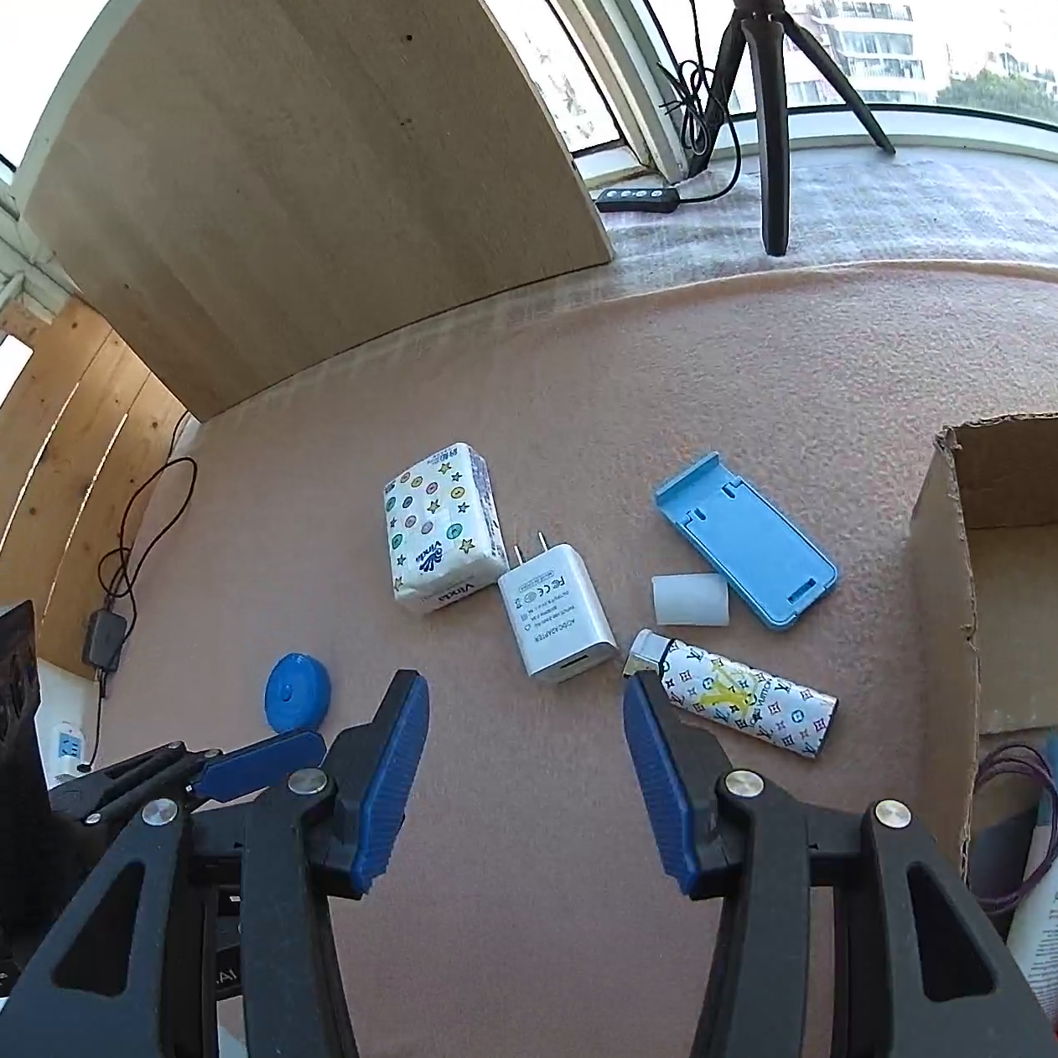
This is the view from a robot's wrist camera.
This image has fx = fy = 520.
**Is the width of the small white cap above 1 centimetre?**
Yes

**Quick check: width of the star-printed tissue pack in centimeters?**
5.7 centimetres

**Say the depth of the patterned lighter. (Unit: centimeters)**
16.5 centimetres

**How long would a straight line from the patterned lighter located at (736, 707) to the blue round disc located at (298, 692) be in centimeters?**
22.6 centimetres

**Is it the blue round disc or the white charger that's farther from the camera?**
The blue round disc

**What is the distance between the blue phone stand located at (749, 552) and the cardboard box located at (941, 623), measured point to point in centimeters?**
8.2 centimetres

